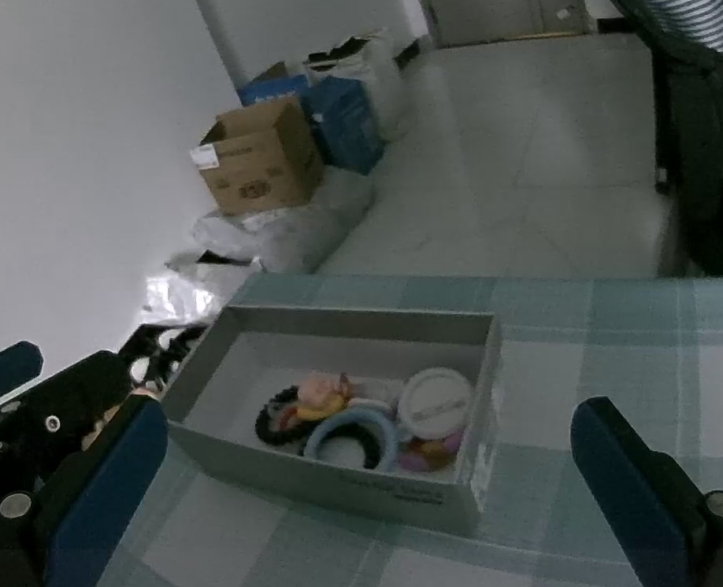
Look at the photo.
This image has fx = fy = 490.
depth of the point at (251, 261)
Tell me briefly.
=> About 120.9 cm.
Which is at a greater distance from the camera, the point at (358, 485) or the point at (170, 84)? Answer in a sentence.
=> The more distant is the point at (170, 84).
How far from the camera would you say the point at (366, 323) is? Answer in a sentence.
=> The depth is 27.7 cm.
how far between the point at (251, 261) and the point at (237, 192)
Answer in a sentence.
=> It's about 17.9 cm.
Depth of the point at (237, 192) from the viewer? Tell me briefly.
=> Maybe 118.0 cm.
